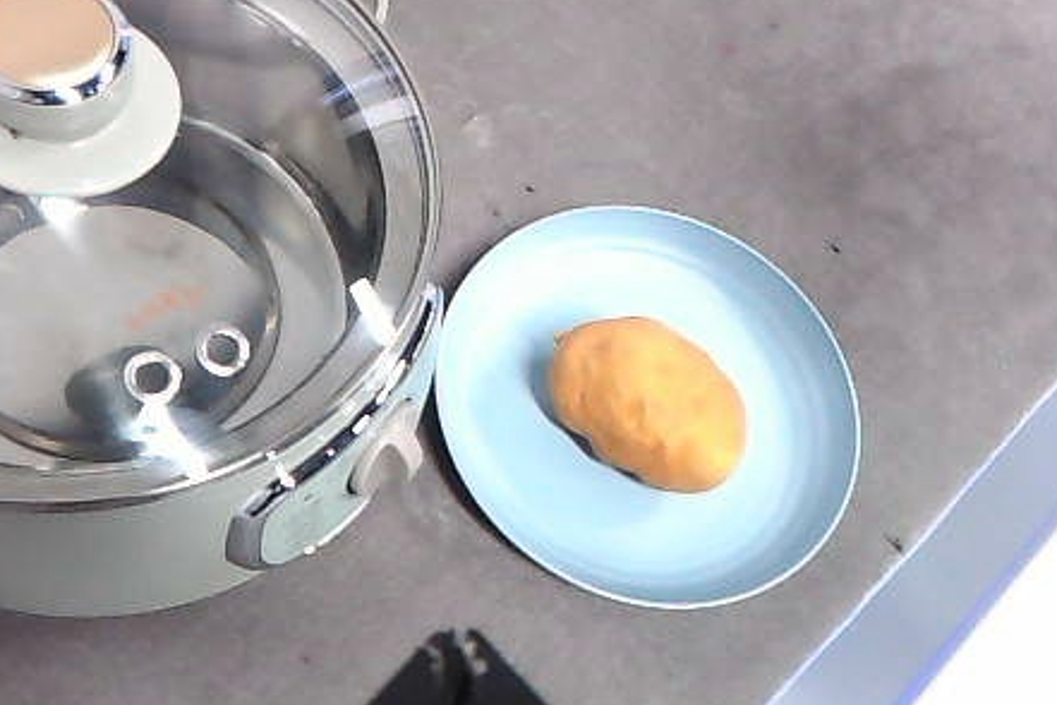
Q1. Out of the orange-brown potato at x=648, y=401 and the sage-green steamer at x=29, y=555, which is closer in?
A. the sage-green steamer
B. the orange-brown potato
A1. A. the sage-green steamer

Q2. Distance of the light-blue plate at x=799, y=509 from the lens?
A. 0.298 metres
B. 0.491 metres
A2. B. 0.491 metres

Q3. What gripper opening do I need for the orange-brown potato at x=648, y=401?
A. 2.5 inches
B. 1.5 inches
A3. A. 2.5 inches

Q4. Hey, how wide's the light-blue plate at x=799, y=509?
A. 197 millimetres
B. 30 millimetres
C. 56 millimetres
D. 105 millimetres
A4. A. 197 millimetres

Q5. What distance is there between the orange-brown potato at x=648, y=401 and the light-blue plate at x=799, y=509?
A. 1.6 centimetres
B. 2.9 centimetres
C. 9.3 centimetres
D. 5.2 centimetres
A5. C. 9.3 centimetres

